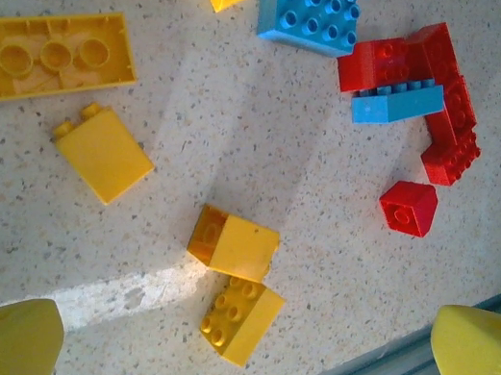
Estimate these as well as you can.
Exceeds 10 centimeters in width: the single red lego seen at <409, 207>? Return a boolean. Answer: False
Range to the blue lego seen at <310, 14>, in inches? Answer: About 8.8 inches
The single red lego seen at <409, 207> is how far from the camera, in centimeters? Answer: About 28.5 centimeters
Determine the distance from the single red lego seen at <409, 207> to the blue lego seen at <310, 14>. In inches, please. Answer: About 6.3 inches
